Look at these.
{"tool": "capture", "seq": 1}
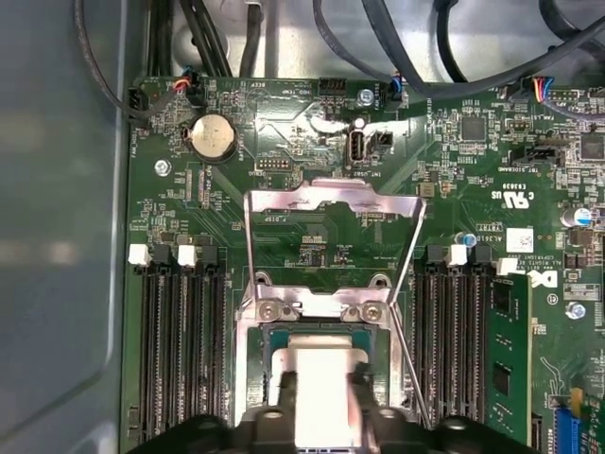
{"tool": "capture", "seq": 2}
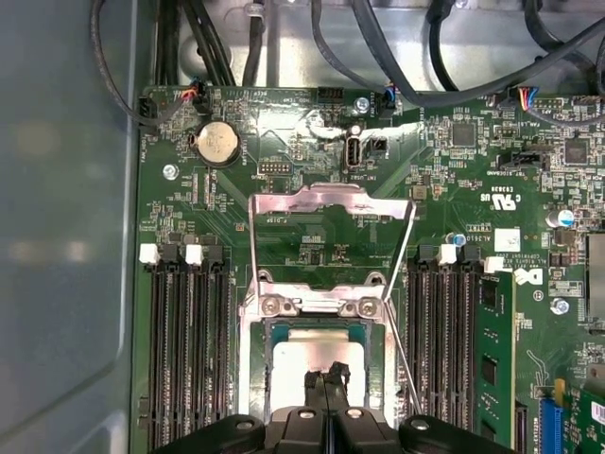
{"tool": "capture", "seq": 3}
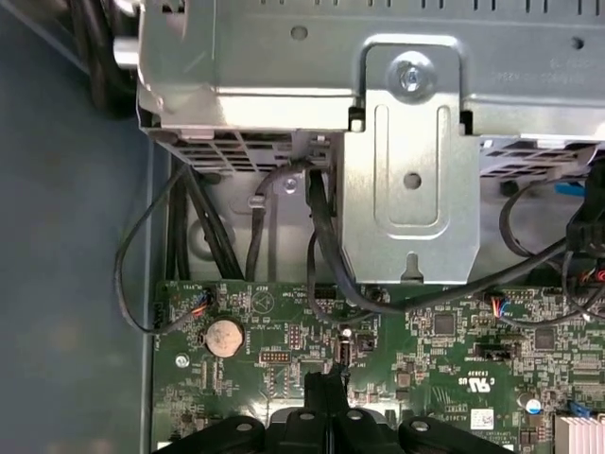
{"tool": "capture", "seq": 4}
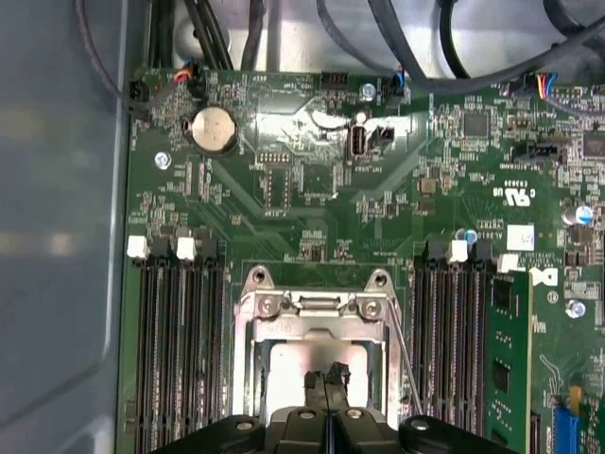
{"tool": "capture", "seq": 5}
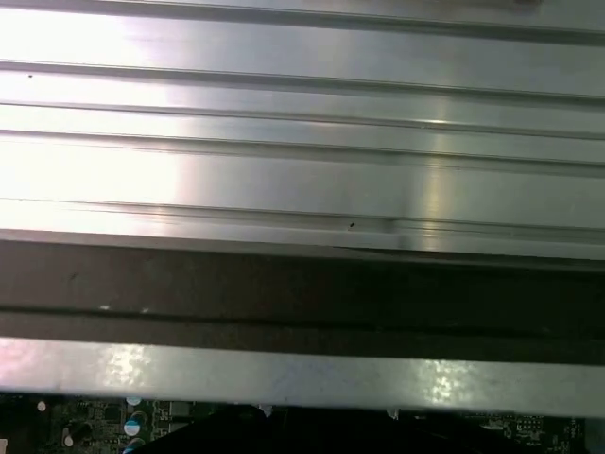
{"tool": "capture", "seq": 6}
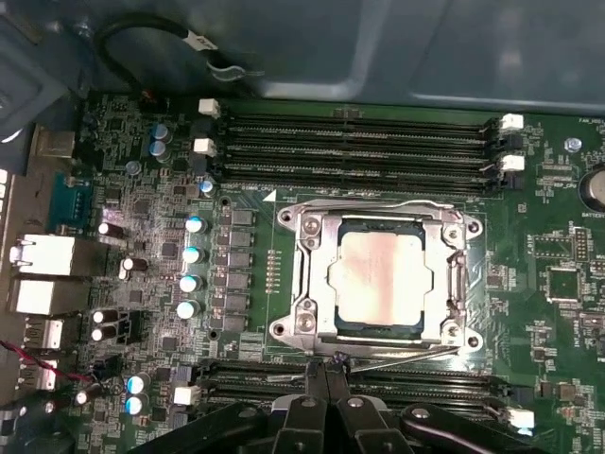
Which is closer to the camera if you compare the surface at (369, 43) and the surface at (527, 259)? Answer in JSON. {"value": "surface at (369, 43)"}
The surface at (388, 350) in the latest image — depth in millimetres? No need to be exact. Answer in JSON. {"value_mm": 180}
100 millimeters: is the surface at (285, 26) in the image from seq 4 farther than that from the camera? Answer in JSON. {"value": true}
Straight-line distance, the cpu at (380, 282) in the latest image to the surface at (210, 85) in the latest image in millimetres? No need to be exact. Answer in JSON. {"value_mm": 132}
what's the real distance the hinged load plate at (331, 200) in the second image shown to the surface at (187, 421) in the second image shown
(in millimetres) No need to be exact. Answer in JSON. {"value_mm": 131}
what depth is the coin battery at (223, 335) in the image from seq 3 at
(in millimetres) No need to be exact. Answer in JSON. {"value_mm": 203}
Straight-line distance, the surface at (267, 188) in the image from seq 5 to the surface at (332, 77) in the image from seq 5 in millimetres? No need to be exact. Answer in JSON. {"value_mm": 74}
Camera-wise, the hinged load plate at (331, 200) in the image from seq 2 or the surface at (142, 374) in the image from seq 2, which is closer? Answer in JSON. {"value": "hinged load plate at (331, 200) in the image from seq 2"}
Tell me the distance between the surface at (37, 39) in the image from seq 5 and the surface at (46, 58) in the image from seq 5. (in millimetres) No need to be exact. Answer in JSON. {"value_mm": 12}
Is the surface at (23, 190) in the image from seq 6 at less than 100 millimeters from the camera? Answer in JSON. {"value": false}
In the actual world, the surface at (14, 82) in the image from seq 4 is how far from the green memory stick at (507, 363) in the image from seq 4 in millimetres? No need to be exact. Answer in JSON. {"value_mm": 201}
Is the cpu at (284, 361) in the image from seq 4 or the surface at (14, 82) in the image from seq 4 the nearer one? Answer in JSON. {"value": "surface at (14, 82) in the image from seq 4"}
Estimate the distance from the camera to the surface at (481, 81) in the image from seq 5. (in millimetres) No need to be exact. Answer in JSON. {"value_mm": 218}
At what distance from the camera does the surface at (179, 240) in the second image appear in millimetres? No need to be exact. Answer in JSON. {"value_mm": 185}
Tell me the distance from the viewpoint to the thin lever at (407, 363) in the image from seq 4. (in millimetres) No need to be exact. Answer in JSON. {"value_mm": 164}
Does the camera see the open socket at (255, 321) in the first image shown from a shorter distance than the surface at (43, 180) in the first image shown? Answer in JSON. {"value": false}
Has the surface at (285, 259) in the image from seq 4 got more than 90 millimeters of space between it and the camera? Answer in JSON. {"value": true}
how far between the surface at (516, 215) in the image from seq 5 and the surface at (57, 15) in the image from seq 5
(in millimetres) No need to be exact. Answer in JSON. {"value_mm": 293}
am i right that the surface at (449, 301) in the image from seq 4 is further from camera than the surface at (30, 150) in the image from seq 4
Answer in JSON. {"value": true}
